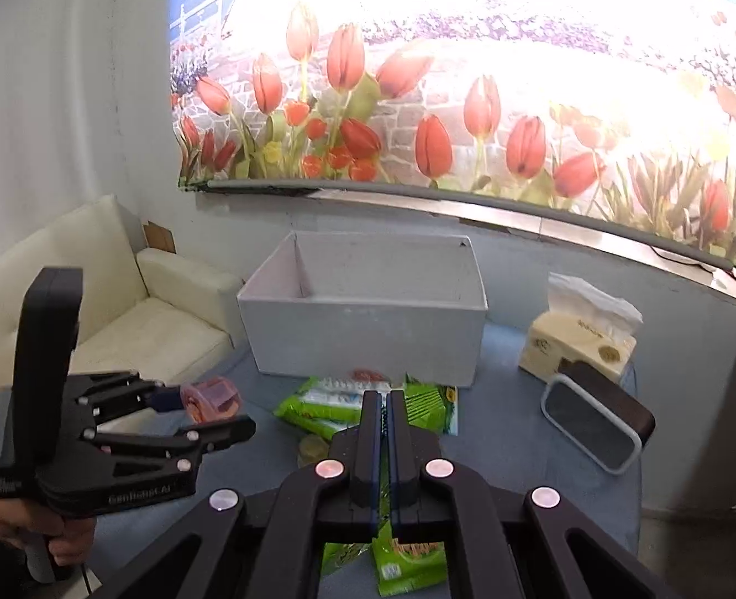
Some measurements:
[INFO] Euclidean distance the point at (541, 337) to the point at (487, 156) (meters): 0.272
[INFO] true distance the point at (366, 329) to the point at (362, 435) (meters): 0.286
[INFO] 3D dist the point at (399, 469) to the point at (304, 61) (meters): 0.665
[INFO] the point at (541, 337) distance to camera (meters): 0.378
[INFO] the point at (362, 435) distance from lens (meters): 0.089
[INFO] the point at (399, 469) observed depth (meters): 0.074
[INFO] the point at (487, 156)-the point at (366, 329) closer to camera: point at (366, 329)
